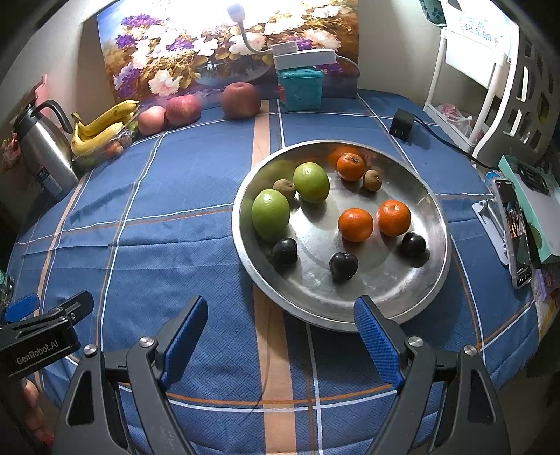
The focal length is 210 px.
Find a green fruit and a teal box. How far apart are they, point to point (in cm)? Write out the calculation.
Green fruit: pixel (312, 183), depth ≈ 22.0 cm
Teal box: pixel (300, 86), depth ≈ 31.8 cm
Gap across the image ≈ 22.3 cm
Depth gap = 31.8 − 22.0 = 9.8 cm
Total distance = √(gap across the image² + depth gap²) = √(22.3² + 9.8²) = 24.4 cm
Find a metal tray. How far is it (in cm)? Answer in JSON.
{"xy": [401, 285], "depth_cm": 18.6}
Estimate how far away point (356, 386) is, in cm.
14.4
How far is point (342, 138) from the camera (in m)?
0.309
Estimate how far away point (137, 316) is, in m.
0.185
